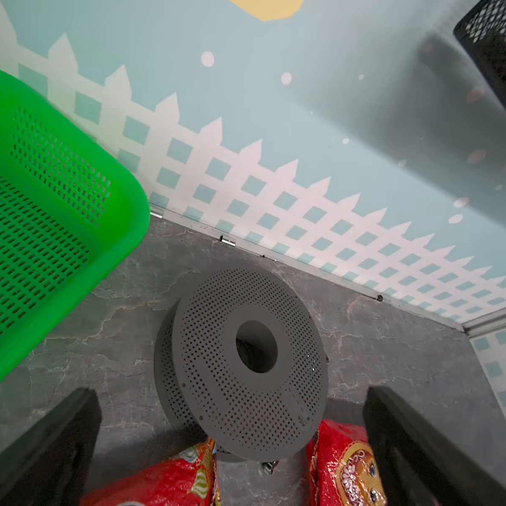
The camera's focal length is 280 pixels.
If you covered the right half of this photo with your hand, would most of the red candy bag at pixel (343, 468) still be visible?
no

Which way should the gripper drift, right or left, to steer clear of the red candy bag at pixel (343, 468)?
left

